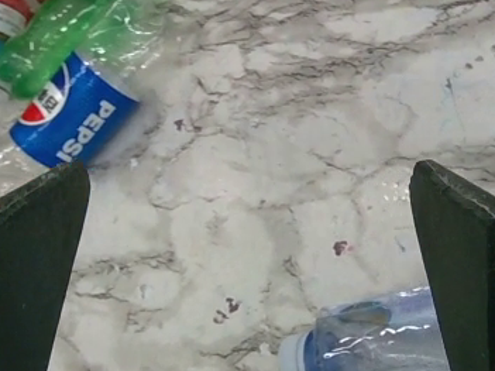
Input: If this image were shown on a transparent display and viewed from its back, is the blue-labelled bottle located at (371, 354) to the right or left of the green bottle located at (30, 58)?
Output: left
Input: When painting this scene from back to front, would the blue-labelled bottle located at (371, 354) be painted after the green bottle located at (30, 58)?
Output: yes
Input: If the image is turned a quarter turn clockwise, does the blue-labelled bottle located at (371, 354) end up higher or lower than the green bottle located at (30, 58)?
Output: lower
